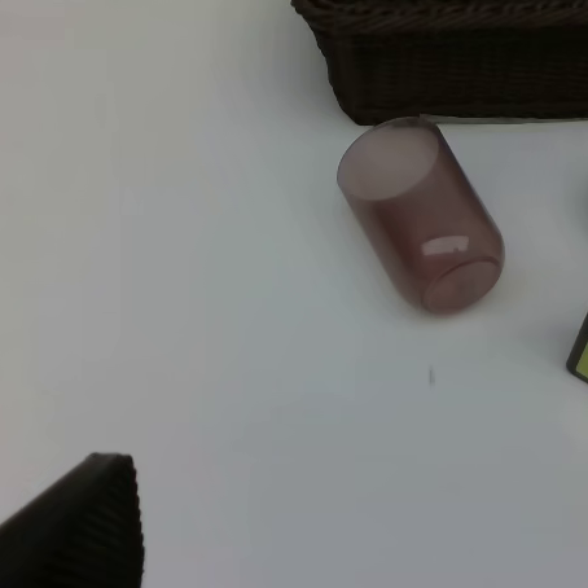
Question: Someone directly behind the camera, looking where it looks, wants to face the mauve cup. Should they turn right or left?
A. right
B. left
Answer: A

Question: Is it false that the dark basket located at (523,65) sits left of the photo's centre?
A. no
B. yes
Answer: B

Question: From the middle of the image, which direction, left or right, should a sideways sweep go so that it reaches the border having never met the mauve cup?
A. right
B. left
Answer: B

